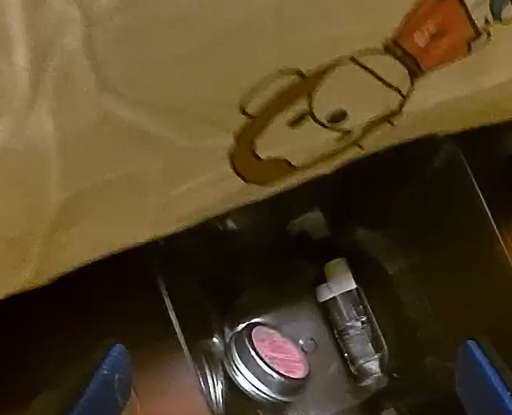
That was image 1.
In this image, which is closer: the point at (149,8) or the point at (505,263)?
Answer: The point at (149,8).
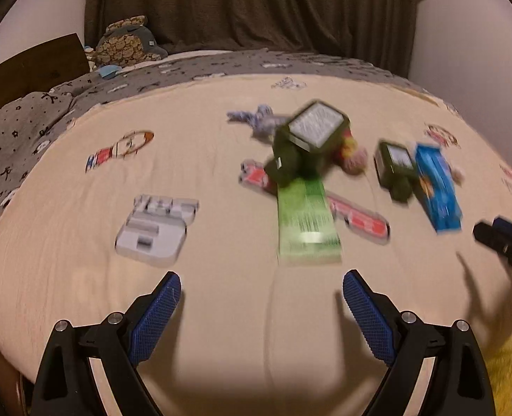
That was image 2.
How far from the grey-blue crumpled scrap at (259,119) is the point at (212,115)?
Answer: 10.9cm.
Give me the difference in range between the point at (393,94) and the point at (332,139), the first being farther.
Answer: 26.5cm.
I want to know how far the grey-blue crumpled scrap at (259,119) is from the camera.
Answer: 24.0cm.
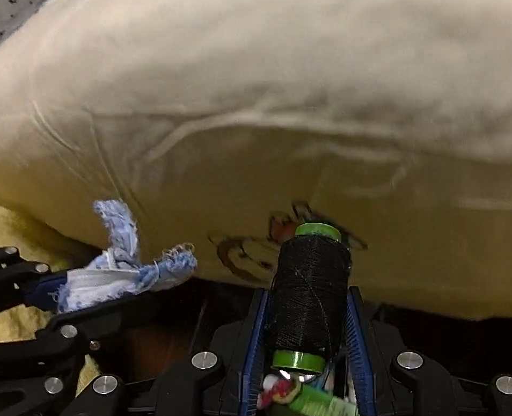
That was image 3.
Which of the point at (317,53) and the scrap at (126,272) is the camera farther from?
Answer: The scrap at (126,272).
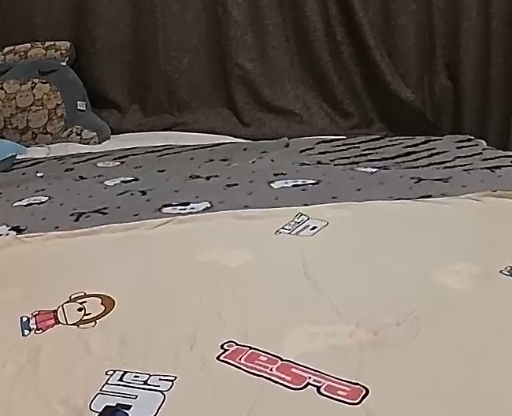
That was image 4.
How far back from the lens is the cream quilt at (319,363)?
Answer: 39.8cm.
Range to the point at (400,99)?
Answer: 167.4cm.
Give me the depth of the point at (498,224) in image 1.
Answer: 26.8cm.
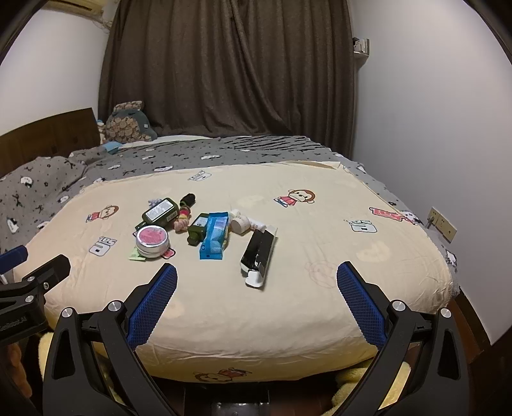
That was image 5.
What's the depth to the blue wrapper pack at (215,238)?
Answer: 33.8cm.
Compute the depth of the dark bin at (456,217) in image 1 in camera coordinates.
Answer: 25.6cm.
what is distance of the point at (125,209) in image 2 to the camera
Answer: 17.8cm.
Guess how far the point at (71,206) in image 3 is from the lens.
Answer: 24.8cm.
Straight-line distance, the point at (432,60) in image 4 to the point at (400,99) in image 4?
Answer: 27.9cm.
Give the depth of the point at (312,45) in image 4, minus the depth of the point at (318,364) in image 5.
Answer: 142.6cm.
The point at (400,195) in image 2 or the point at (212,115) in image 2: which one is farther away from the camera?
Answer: The point at (212,115) in image 2.
